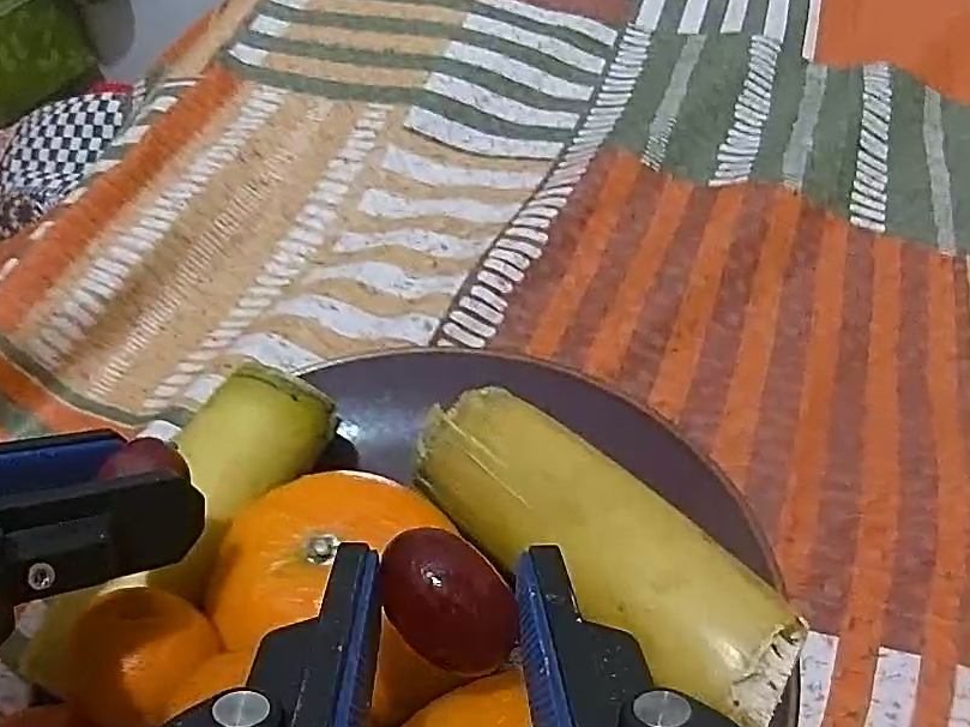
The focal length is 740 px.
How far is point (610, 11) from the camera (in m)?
0.363
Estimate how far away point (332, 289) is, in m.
0.275
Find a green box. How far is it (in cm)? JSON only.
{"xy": [5, 47], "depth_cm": 114.1}
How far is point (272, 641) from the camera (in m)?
0.093
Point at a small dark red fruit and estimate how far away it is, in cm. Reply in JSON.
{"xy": [451, 605], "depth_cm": 11.5}
